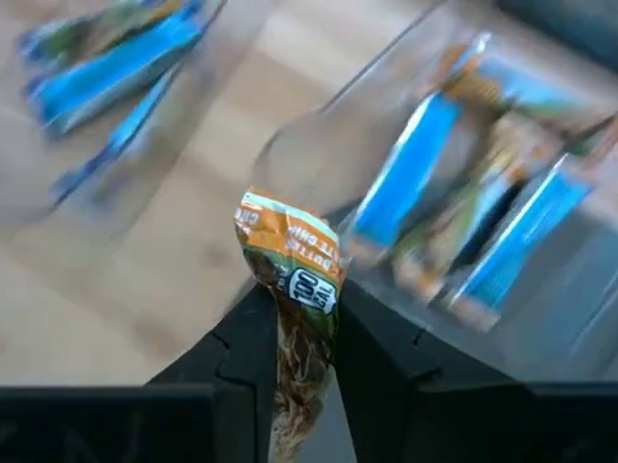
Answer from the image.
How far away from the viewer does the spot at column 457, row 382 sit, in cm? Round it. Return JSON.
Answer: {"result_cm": 6}
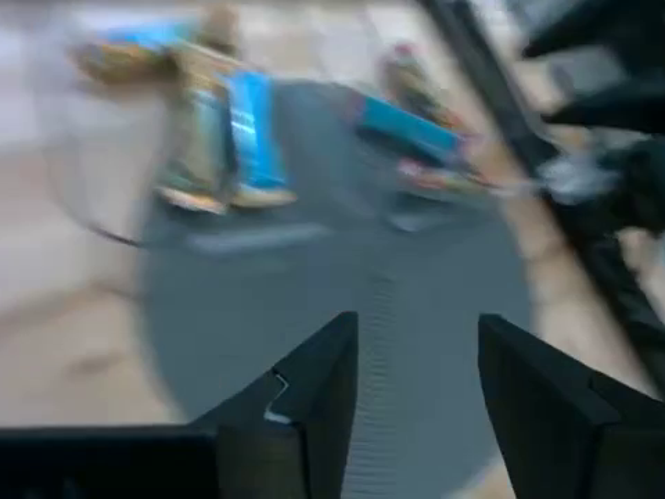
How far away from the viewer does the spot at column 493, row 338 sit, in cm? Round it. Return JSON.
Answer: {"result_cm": 9}
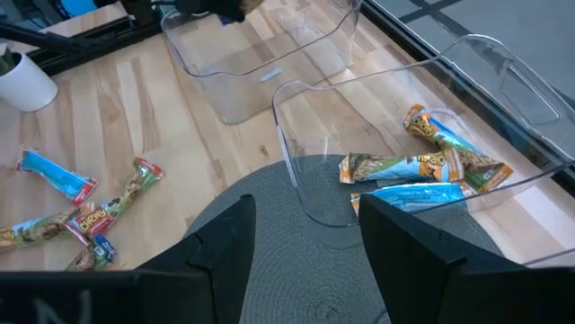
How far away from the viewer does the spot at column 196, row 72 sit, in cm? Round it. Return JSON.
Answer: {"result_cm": 51}
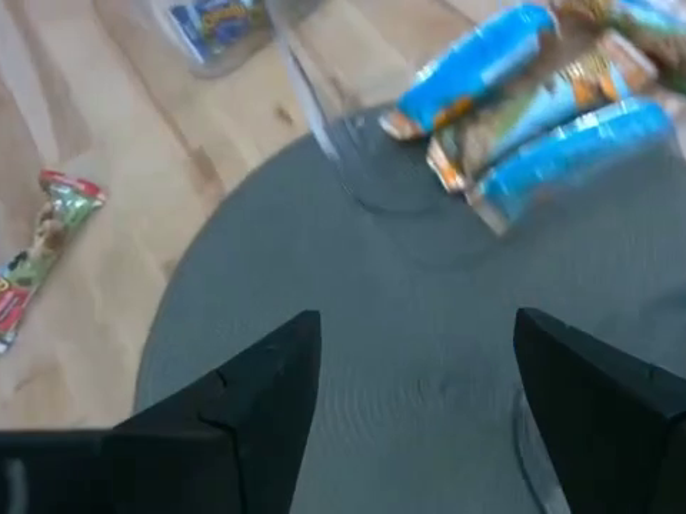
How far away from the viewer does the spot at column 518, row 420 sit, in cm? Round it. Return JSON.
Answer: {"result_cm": 23}
